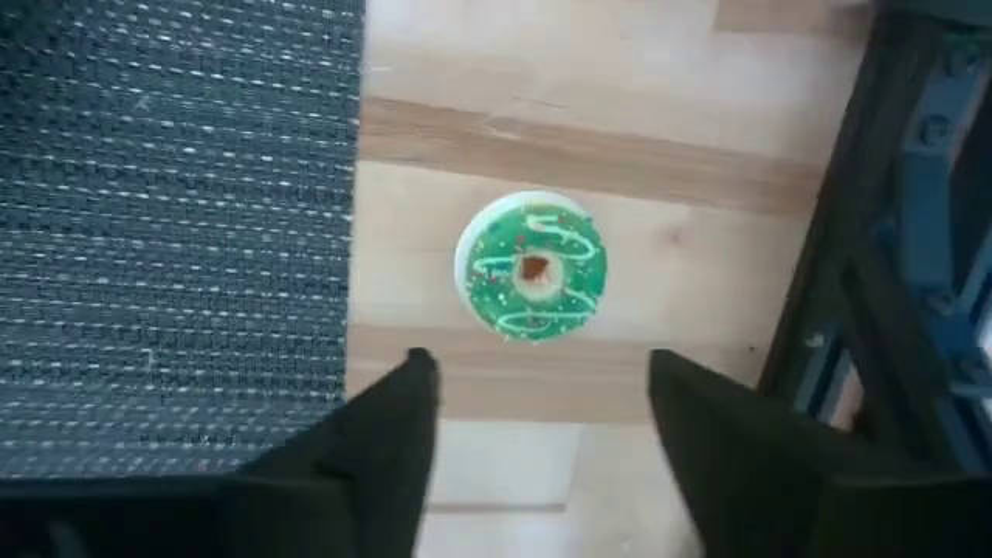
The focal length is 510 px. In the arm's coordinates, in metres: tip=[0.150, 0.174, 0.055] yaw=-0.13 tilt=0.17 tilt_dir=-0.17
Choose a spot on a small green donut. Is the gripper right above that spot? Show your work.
Small green donut: at (533, 285)
Where the gripper would land: (504, 282)
Error right in the image: about 0.009 m
Error up in the image: about -0.002 m
Image right, in the arm's axes = (cos(yaw), sin(yaw)) = (cos(-0.13), sin(-0.13)) = (0.992, -0.130)
Image up, in the arm's axes = (-sin(yaw), cos(yaw)) = (0.130, 0.992)
Move = error right * image right + error up * image up = 0.009 * (0.992, -0.130) + (-0.002) * (0.130, 0.992) = (0.009, -0.003) m
Target = tip + move = (0.150, 0.174) + (0.009, -0.003) = (0.159, 0.171) m
Distance to move = sqrt(0.009^2 + (-0.003)^2) = 0.009 m
Lined up (within 0.02 m)? 0.009 < 0.02, so yes
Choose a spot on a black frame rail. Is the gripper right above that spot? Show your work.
Black frame rail: at (890, 233)
Where the gripper would land: (504, 282)
Error right in the image: about 0.124 m
Error up in the image: about 0.014 m
Image right, in the arm's axes = (cos(yaw), sin(yaw)) = (cos(-0.13), sin(-0.13)) = (0.992, -0.130)
Image up, in the arm's axes = (-sin(yaw), cos(yaw)) = (0.130, 0.992)
Move = error right * image right + error up * image up = 0.124 * (0.992, -0.130) + 0.014 * (0.130, 0.992) = (0.125, -0.002) m
Target = tip + move = (0.150, 0.174) + (0.125, -0.002) = (0.275, 0.172) m
Distance to move = sqrt(0.125^2 + (-0.002)^2) = 0.125 m
Lined up (within 0.02 m)? 0.125 >= 0.02, so no
